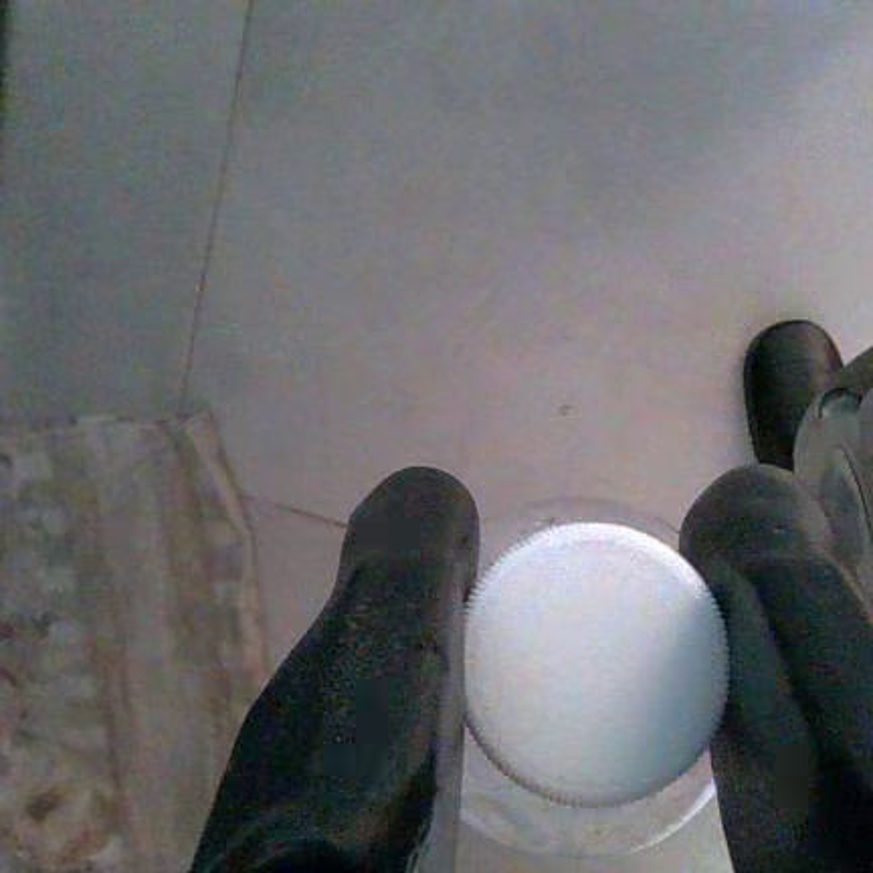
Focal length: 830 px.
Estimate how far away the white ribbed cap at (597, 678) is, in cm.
8.2
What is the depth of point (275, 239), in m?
0.627
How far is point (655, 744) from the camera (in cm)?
7.9
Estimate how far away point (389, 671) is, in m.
0.067
